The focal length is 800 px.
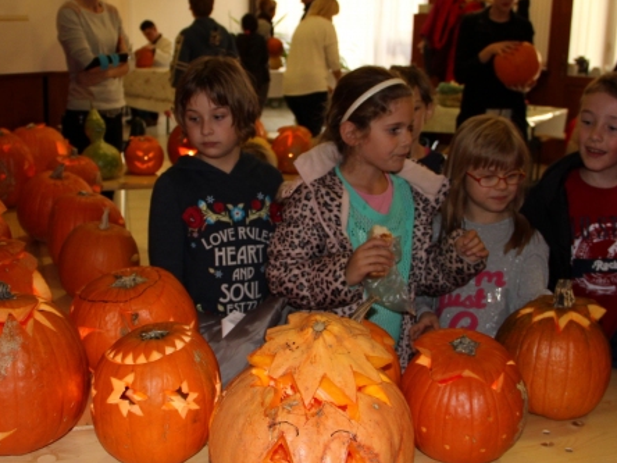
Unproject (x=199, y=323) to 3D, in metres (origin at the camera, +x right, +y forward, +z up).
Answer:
(-0.29, 2.07, -0.24)

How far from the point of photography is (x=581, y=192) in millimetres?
2585

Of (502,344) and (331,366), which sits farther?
(502,344)

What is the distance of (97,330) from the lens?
6.31ft

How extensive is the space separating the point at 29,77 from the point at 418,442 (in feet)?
17.4

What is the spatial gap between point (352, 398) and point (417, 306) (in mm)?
1114

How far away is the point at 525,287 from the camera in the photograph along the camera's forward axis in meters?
2.45

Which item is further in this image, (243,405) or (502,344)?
(502,344)

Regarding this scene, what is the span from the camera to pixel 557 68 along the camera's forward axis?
33.5 ft

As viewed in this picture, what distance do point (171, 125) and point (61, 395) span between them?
12443mm

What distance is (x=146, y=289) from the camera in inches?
77.6

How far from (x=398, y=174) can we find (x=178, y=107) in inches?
27.8

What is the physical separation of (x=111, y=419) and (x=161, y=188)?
3.22 feet

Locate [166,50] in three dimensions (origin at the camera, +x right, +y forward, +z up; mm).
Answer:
(-2456, 13610, 3112)

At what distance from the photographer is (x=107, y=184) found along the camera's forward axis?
4.01 metres

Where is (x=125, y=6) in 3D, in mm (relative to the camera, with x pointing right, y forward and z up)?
(-3826, 16493, 4711)

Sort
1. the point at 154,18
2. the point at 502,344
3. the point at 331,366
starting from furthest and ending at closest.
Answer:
the point at 154,18
the point at 502,344
the point at 331,366

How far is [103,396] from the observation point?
5.24ft

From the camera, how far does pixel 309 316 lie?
1.53 metres

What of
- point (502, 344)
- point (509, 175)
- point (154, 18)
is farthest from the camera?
point (154, 18)

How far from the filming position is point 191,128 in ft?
7.88

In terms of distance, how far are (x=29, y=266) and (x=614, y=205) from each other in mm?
1786
